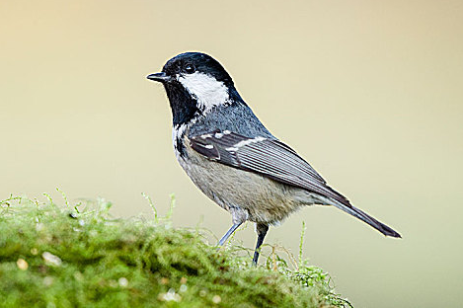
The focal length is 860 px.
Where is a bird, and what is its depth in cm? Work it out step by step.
Location: (240, 151)
Edge pixels: (159, 72), (390, 236)
Span in the image = √((390 - 159)² + (236 - 72)²) = 283 px
True span ≈ 10.2 cm
Distance = focal length · true span / span in the image = 860 · 10.2 / 283 = 31.0 cm
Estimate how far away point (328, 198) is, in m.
0.292
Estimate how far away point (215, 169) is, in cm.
30.8
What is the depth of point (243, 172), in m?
0.305
